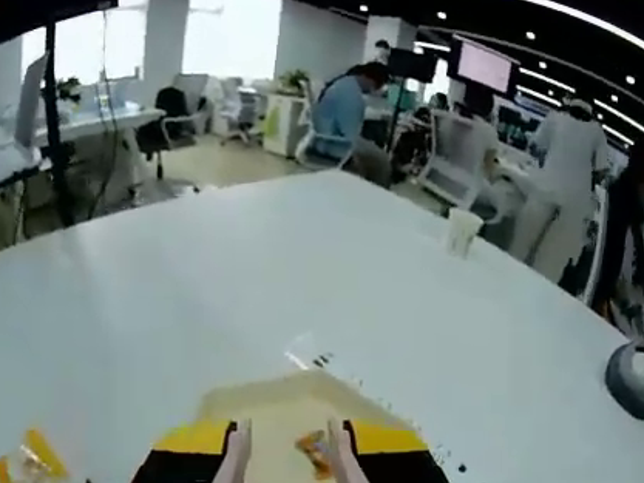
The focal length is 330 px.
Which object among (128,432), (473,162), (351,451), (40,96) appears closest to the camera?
(351,451)

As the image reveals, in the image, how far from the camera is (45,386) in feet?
0.725

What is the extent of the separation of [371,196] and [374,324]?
19.39 inches

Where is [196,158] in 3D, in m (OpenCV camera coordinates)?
(-1.381, -0.960, 3.404)

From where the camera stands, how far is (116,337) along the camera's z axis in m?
0.309

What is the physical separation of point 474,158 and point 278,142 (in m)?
2.584

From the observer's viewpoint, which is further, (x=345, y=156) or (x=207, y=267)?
(x=345, y=156)

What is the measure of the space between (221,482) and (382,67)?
8.169 ft

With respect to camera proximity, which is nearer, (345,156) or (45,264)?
(45,264)

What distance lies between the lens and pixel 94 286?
1.218 ft

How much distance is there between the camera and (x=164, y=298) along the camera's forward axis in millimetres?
384

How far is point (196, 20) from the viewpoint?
3.754 meters

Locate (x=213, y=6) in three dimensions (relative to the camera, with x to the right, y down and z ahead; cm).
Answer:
(-150.4, -361.0, 381.5)

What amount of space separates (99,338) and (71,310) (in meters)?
0.073

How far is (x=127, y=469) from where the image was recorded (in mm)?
186

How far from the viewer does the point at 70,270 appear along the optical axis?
385 mm

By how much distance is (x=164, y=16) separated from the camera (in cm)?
340.4

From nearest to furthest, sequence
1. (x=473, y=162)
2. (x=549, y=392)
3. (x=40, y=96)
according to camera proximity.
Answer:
(x=549, y=392) < (x=40, y=96) < (x=473, y=162)

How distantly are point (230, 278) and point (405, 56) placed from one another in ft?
11.818

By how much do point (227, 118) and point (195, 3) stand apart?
2.003m

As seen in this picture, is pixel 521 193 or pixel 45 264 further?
pixel 521 193

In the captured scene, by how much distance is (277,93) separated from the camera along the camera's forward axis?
3710 millimetres

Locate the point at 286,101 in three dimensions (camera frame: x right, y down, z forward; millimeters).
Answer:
(-377, -1625, 3510)
